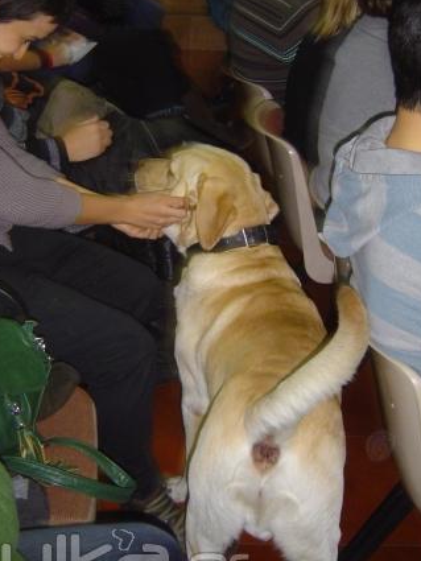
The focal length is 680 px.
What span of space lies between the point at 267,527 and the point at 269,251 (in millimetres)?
658

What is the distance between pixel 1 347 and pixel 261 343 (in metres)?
0.50

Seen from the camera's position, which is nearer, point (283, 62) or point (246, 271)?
point (246, 271)

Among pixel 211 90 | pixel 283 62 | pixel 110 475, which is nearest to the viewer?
pixel 110 475

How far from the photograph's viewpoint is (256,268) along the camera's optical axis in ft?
5.27

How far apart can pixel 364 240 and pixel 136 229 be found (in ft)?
2.39

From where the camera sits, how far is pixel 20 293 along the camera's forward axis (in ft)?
5.18

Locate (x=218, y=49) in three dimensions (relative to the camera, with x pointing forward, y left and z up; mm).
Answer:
(5373, -64, 1845)

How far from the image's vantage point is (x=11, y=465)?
1.19m

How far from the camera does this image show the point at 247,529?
1.26m

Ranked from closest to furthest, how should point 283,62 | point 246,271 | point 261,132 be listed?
point 246,271 < point 261,132 < point 283,62

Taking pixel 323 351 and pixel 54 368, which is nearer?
pixel 323 351

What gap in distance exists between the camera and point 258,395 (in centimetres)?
122

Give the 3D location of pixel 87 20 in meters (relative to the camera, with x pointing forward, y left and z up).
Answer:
(2.76, 0.51, 1.08)

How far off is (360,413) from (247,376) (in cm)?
120

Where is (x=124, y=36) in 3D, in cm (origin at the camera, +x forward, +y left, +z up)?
(269, 34, 98)

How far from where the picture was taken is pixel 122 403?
1.66 metres

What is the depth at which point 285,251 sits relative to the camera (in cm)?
311

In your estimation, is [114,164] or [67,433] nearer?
[67,433]

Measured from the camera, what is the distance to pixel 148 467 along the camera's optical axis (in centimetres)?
179

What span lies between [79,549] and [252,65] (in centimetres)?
203

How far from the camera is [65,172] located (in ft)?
6.65

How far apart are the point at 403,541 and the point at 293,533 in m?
0.84
